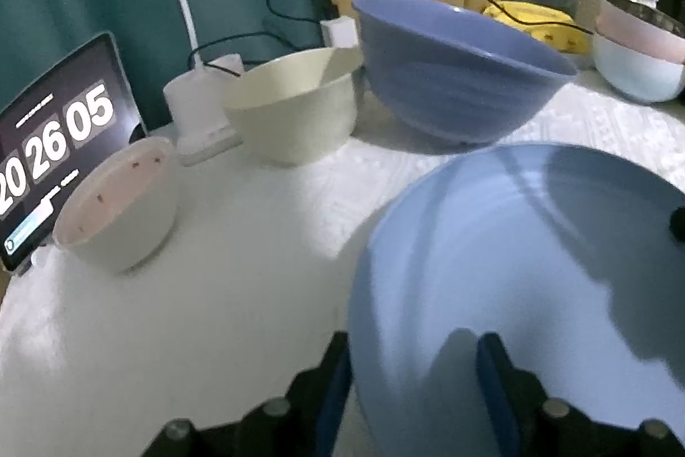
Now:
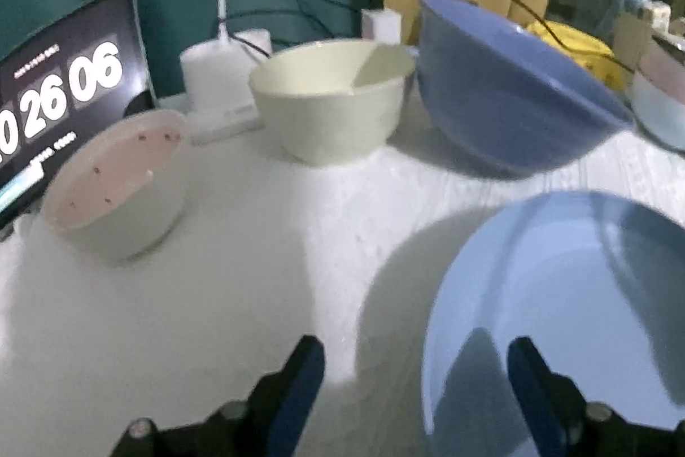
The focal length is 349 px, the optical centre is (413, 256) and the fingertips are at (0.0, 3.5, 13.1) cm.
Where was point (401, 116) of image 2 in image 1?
[359, 110]
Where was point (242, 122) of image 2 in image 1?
[224, 140]
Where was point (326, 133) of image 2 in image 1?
[292, 137]
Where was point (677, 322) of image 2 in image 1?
[643, 268]
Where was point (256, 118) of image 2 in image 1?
[234, 134]
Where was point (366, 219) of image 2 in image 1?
[333, 204]
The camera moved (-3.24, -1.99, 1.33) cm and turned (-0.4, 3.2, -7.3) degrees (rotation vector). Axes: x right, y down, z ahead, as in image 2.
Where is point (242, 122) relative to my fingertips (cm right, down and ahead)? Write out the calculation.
Same point in image 1: (224, 140)
Lens distortion: too large to triangulate
Depth by eye ≈ 26.5 cm
Right of the camera ≈ -15.1 cm
Down from the camera ≈ -11.8 cm
From the fingertips = (right, down, depth) - fingertips = (-15.1, -11.8, 26.5) - (0.0, 3.5, 13.1) = (-15.1, -15.3, 13.4) cm
Is that point where the fingertips would close? no
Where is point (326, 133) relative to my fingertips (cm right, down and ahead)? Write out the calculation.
Same point in image 1: (292, 137)
Lens distortion: too large to triangulate
Depth by eye ≈ 20.4 cm
Right of the camera ≈ -5.4 cm
Down from the camera ≈ -7.7 cm
From the fingertips = (right, down, depth) - fingertips = (-5.4, -7.7, 20.4) - (0.0, 3.5, 13.1) = (-5.4, -11.2, 7.3) cm
Is that point where the fingertips would close? no
